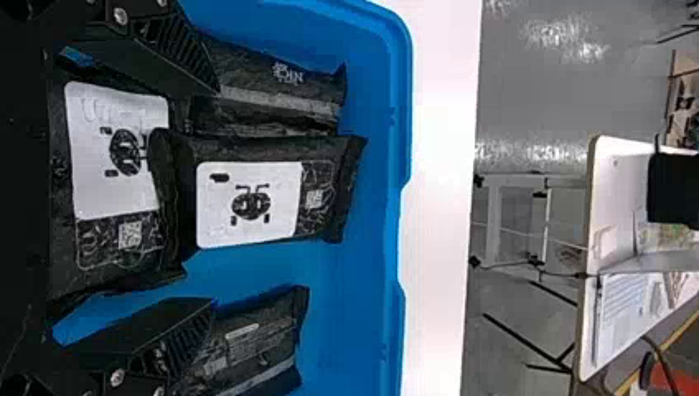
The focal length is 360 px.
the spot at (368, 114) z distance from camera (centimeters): 27.3
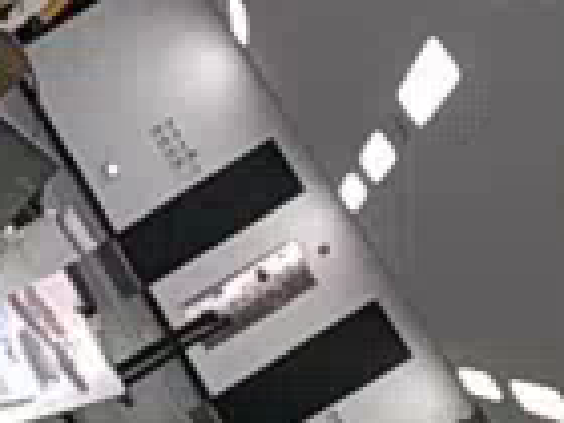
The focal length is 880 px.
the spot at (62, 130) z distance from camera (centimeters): 856.0
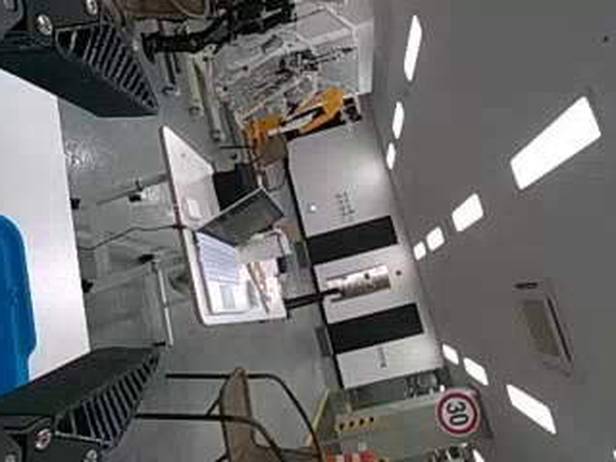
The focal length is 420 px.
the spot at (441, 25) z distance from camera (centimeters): 445.8
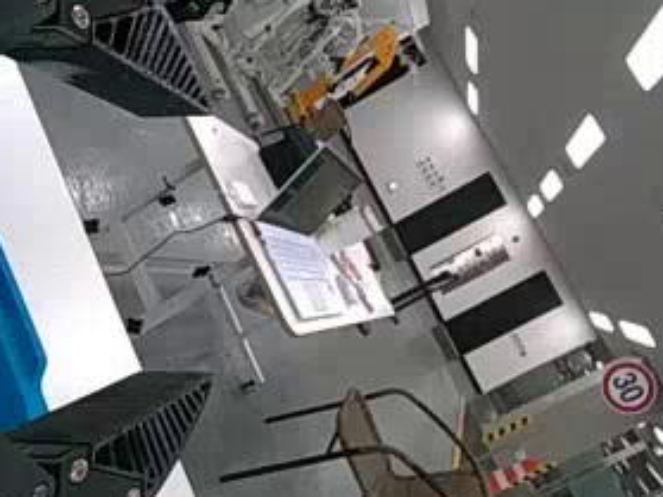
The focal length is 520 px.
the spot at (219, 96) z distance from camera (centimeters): 397.3
